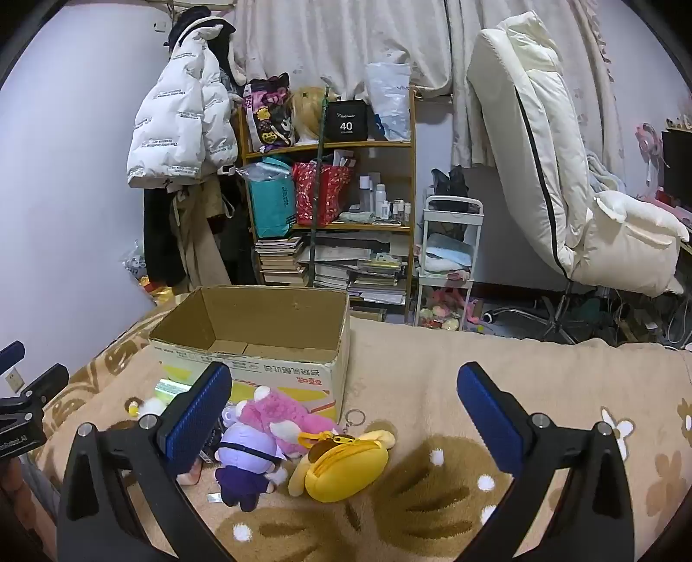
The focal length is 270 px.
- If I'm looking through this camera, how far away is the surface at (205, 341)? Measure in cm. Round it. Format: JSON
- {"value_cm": 40}
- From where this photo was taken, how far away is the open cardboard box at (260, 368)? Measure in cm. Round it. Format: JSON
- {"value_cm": 26}
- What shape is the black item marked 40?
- It is boxy, with a roughly square front.
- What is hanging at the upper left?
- It is a white puffer jacket.
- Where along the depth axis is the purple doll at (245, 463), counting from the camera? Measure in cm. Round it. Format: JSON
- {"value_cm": 22}
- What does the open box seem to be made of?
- Cardboard
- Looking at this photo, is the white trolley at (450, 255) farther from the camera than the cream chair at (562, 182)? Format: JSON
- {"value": true}
